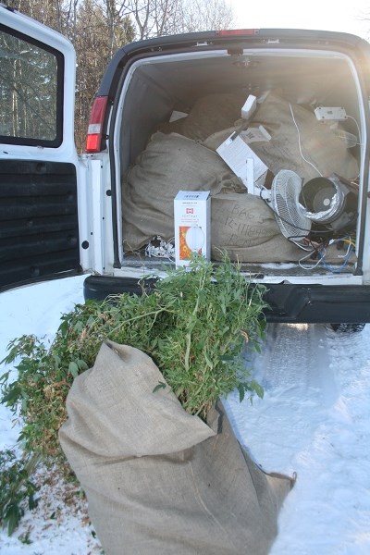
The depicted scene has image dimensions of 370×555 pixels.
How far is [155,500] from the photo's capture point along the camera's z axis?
70.9 inches

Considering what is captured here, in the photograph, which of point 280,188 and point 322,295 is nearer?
point 322,295

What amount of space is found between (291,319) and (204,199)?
0.97 m

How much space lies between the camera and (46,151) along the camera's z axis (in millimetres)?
3074

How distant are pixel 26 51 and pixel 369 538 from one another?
9.94 feet

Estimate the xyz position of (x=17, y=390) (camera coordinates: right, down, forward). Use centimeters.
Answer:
(-77, 52, 223)

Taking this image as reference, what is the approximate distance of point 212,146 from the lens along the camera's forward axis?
442 centimetres

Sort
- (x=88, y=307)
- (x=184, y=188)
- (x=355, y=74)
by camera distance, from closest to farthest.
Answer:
(x=88, y=307)
(x=355, y=74)
(x=184, y=188)

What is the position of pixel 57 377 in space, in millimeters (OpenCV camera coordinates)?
(-568, 448, 2176)

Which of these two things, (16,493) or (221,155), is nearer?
(16,493)

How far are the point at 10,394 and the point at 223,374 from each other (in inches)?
38.5

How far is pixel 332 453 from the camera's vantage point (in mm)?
2518

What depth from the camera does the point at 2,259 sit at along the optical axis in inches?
111

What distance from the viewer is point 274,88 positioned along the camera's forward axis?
4.70 metres

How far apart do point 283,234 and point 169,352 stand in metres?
1.74

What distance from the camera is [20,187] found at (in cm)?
285

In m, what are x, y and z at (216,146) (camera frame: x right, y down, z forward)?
(0.29, -1.19, 4.41)

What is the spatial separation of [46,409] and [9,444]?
2.19 ft

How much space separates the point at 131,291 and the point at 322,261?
4.54 feet

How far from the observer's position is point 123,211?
3746 mm

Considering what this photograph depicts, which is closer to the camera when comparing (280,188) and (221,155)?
(280,188)

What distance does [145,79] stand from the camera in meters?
3.84

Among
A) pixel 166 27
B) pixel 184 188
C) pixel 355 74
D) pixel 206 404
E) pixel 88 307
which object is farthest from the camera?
pixel 166 27
